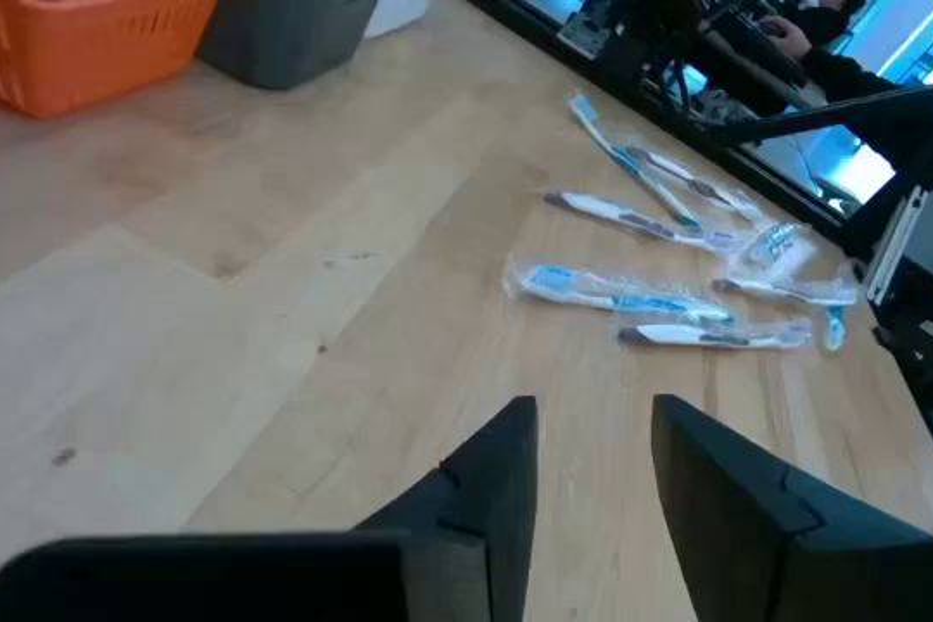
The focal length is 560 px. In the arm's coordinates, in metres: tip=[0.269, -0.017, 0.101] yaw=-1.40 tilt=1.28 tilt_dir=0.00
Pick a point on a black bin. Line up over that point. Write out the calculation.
Black bin: at (277, 42)
Where the gripper would land: (398, 618)
Offset right in the picture ≈ -0.139 m
Offset up in the picture ≈ 0.252 m
Picture right, in the arm's axes = (cos(yaw), sin(yaw)) = (cos(-1.40), sin(-1.40)) = (0.170, -0.985)
Picture up, in the arm's axes = (-sin(yaw), cos(yaw)) = (0.985, 0.170)
Move = offset right × picture right + offset up × picture up = -0.139 × (0.170, -0.985) + 0.252 × (0.985, 0.170) = (0.225, 0.180) m
Target = tip + move = (0.269, -0.017) + (0.225, 0.180) = (0.494, 0.163) m
Distance to move = √(0.225² + 0.180²) = 0.288 m
Lined up before the move (within 0.02 m)? 0.288 ≥ 0.02, so no
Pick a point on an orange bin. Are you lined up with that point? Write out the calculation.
Orange bin: at (73, 50)
Where the gripper would land: (398, 618)
Offset right in the picture ≈ -0.179 m
Offset up in the picture ≈ 0.154 m
Picture right, in the arm's axes = (cos(yaw), sin(yaw)) = (cos(-1.40), sin(-1.40)) = (0.170, -0.985)
Picture up, in the arm's axes = (-sin(yaw), cos(yaw)) = (0.985, 0.170)
Move = offset right × picture right + offset up × picture up = -0.179 × (0.170, -0.985) + 0.154 × (0.985, 0.170) = (0.121, 0.202) m
Target = tip + move = (0.269, -0.017) + (0.121, 0.202) = (0.390, 0.185) m
Distance to move = √(0.121² + 0.202²) = 0.235 m
Lined up (within 0.02 m)? 0.235 ≥ 0.02, so no
